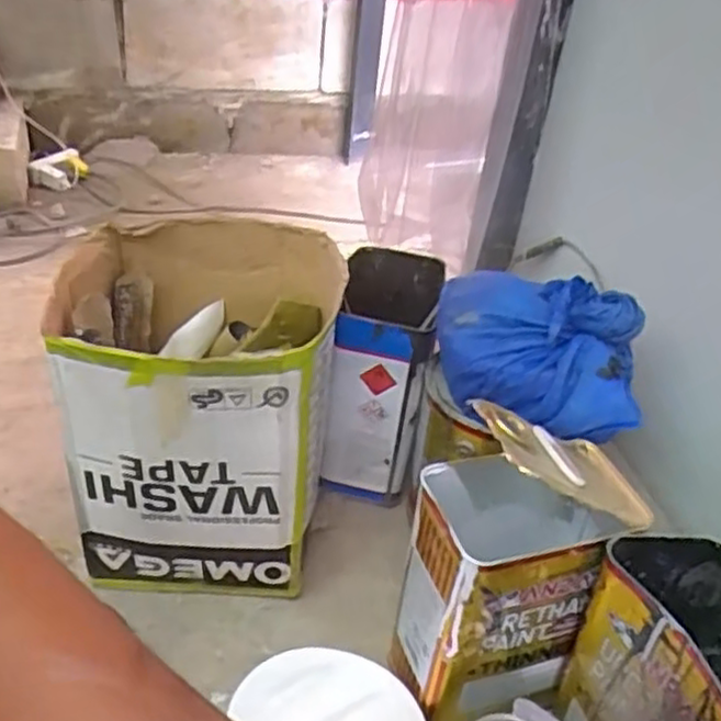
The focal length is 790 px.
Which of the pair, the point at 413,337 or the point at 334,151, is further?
the point at 334,151

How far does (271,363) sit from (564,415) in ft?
0.843

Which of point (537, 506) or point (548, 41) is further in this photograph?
point (548, 41)

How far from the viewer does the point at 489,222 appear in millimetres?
928

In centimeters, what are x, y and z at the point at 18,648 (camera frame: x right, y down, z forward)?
(-11.0, 9.2, 25.3)

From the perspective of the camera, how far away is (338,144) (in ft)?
5.221

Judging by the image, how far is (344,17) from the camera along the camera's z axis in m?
1.427

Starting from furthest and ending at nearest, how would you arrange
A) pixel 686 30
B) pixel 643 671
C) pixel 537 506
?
pixel 686 30 → pixel 537 506 → pixel 643 671

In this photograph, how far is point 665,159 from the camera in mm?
1105

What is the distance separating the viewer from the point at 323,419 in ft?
2.402

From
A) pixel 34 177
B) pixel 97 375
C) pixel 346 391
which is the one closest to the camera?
pixel 97 375

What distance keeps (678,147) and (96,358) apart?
0.855 m

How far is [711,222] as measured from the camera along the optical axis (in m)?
1.148

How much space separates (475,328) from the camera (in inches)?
28.20

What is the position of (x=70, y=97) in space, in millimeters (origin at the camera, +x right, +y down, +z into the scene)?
(-519, -472, 1416)

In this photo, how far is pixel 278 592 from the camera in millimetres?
798

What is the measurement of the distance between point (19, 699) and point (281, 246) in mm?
602

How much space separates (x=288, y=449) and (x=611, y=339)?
0.294 m

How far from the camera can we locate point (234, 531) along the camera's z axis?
742 millimetres

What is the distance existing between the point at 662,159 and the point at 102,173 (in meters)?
0.963

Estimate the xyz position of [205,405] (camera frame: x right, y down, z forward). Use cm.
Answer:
(-12.6, 3.7, 64.1)

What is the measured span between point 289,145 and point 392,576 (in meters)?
1.018
